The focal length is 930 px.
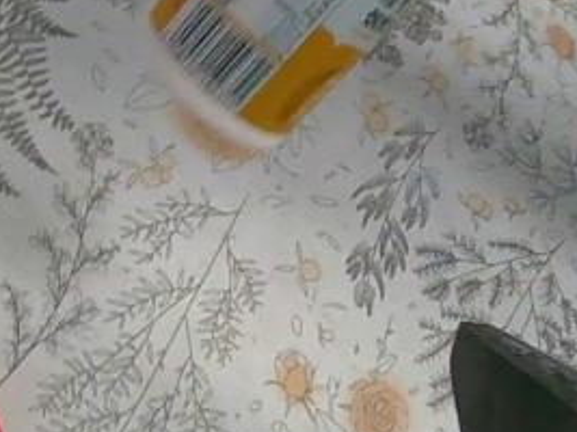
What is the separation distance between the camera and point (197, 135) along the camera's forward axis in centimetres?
39.8

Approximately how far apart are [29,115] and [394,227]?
167mm

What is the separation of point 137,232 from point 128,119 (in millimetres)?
51

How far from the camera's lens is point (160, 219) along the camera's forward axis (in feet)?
1.228

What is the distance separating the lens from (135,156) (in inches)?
15.02

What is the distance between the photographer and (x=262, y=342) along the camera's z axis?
0.372m

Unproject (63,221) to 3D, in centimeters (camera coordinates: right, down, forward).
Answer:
(-8.8, 0.2, 35.6)

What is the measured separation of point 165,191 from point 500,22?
226mm

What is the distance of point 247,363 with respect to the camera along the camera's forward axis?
365 mm

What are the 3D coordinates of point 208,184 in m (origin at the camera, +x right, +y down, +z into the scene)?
(-0.035, -0.013, 0.391)

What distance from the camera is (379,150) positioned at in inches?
17.23

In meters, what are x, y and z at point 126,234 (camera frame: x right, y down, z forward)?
(-0.065, 0.007, 0.366)

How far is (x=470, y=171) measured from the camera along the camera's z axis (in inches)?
17.90

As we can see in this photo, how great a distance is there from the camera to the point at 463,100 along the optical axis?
474mm

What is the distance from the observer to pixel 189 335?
35.9 centimetres

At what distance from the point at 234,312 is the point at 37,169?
0.317ft

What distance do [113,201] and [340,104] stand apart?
12.6 cm
